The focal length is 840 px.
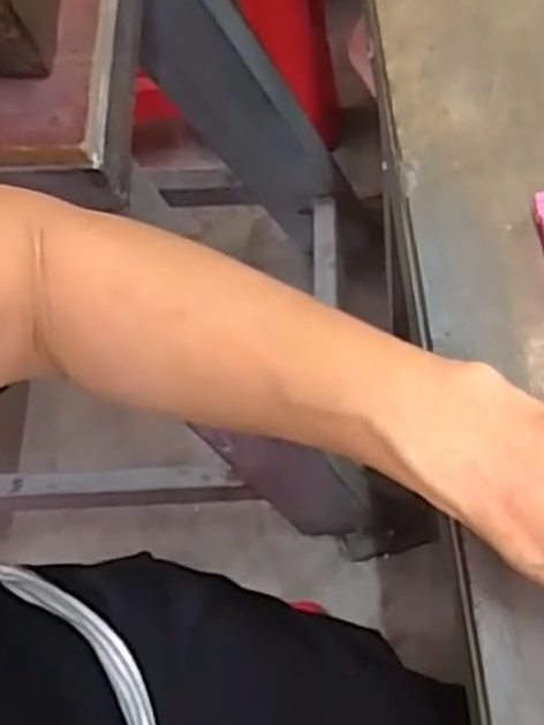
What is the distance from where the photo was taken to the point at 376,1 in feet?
1.47

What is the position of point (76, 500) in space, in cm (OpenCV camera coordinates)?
(-20.9, 15.3, 95.7)

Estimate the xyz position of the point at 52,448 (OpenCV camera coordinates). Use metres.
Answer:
(-0.291, 0.119, 1.194)

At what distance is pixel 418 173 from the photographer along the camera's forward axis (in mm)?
400

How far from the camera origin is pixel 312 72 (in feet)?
3.96

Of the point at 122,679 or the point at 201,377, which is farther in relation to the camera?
the point at 122,679

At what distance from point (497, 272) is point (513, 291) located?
12 millimetres

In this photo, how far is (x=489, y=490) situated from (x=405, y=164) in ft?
0.64

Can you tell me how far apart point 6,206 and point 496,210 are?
0.21 metres

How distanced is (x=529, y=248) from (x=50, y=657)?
298mm

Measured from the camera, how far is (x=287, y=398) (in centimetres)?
30.3

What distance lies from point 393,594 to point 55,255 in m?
0.79

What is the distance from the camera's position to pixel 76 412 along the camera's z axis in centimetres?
117.9

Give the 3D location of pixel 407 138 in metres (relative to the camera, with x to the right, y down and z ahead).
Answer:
(0.068, -0.110, 0.409)

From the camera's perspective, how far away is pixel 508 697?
30.2 cm

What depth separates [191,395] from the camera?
1.077 ft

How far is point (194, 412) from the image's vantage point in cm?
33.7

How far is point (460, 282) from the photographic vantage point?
14.70 inches

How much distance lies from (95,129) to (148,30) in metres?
0.30
